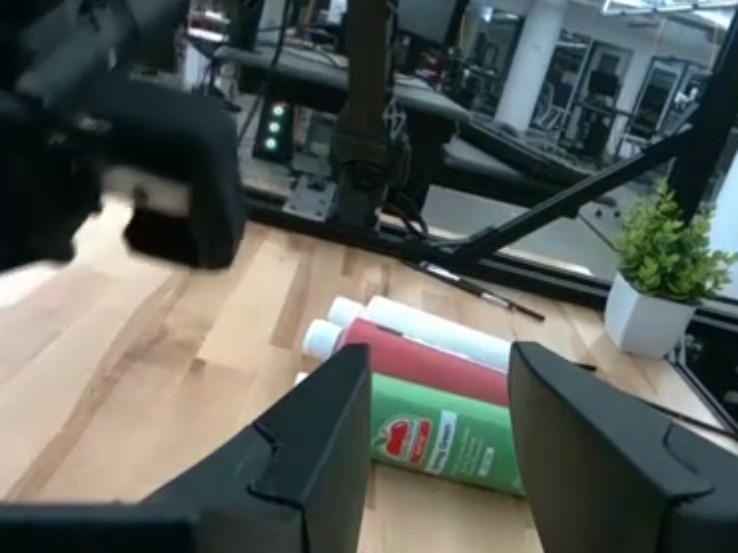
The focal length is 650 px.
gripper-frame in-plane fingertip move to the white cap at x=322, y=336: 2 in left, 6 in down.
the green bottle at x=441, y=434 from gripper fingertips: 11 in.
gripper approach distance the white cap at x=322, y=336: 13 in.
